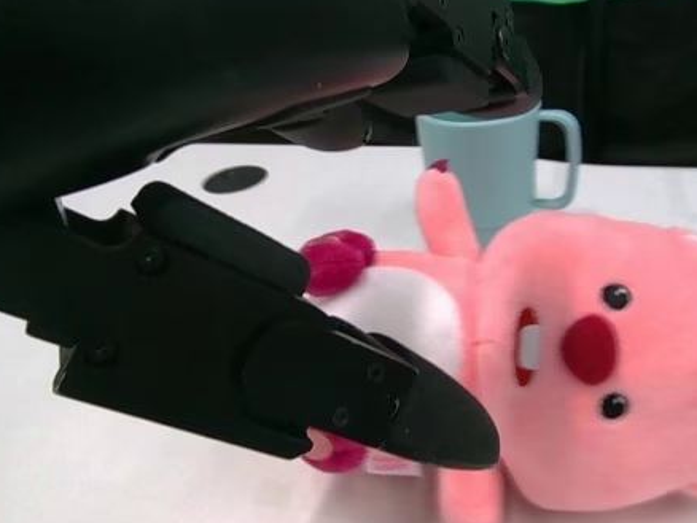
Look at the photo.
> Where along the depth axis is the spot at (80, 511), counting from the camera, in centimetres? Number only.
30.5
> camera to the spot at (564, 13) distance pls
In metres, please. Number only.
0.839
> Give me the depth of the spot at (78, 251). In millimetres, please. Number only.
82
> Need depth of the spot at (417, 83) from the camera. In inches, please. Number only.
4.8
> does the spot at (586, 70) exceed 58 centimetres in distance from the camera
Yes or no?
yes
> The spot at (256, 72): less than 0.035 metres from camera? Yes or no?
no
